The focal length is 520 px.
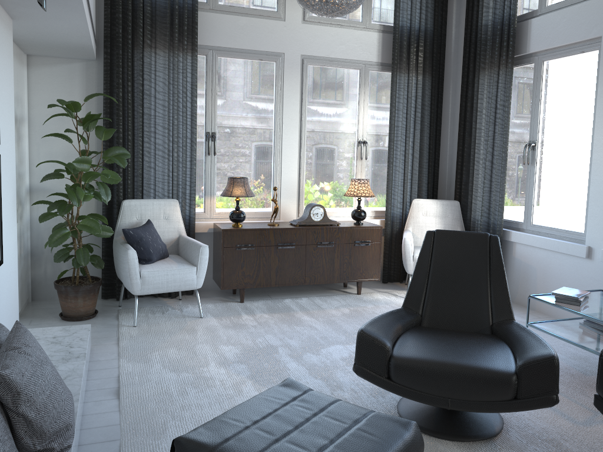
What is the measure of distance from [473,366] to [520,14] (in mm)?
3455

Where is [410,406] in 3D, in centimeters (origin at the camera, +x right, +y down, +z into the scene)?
(51, 94, 244)

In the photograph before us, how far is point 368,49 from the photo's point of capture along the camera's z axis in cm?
484

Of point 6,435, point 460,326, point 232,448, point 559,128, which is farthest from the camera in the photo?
point 559,128

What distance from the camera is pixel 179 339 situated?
3320 mm

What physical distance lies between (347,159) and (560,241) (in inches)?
76.1

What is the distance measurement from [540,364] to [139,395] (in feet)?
5.97

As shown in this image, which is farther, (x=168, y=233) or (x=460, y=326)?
(x=168, y=233)

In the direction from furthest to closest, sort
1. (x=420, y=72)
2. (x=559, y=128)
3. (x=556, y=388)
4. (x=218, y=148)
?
(x=420, y=72) > (x=218, y=148) > (x=559, y=128) > (x=556, y=388)

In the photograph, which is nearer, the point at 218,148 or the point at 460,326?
the point at 460,326

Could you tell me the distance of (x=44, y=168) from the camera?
4.03m

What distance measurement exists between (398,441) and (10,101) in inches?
101

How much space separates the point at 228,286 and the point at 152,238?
72 centimetres

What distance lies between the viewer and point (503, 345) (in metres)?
2.37

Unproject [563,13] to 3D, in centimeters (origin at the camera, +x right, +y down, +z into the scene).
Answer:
(198, -145, 394)

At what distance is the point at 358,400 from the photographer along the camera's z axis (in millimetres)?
2560

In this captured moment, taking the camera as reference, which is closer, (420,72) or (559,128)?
(559,128)

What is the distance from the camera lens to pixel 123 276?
3.61 m

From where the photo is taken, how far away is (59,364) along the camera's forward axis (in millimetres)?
2531

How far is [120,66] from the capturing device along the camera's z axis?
4.00 m

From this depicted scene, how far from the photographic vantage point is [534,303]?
4.22 m

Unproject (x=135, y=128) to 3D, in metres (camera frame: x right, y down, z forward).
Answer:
(-1.32, -0.61, 4.14)

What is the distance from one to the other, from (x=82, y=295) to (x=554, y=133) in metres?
3.74
